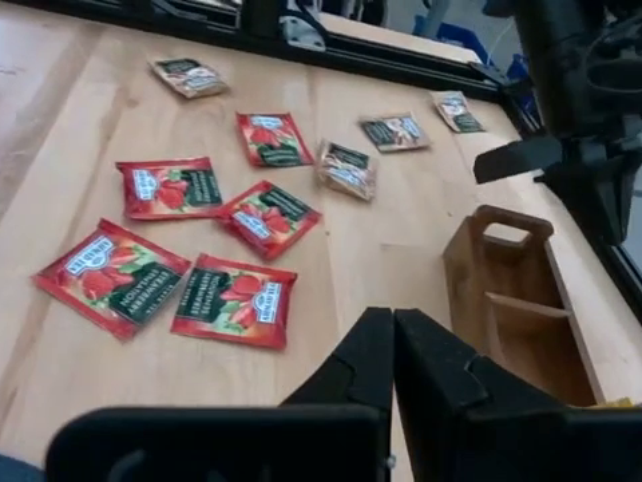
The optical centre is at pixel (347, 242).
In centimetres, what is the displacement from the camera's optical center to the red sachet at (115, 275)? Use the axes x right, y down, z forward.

(-15.3, 2.1, 28.3)

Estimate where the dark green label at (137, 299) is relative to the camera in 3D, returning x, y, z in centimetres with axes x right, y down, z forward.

(-13.6, 3.6, 27.7)

